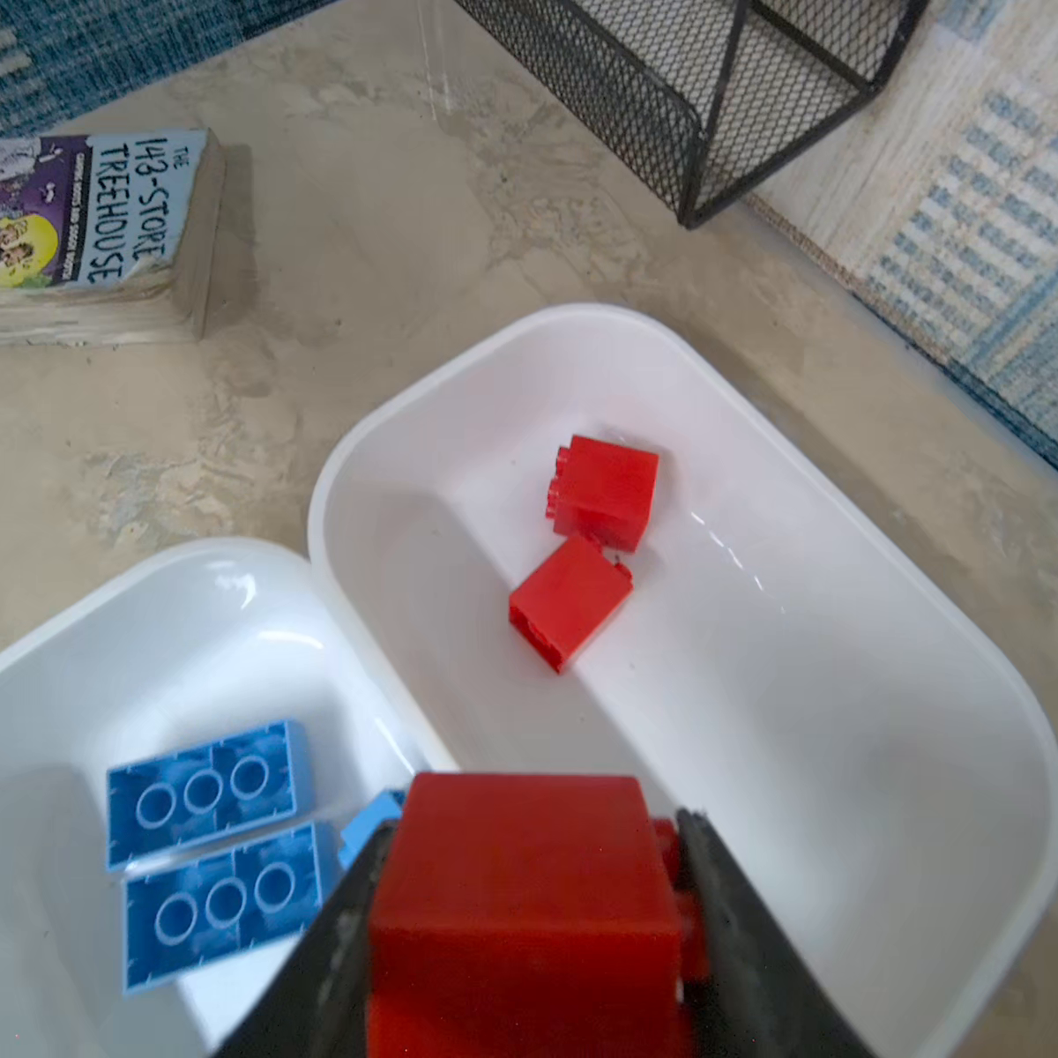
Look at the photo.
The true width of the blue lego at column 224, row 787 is 3.1 centimeters.
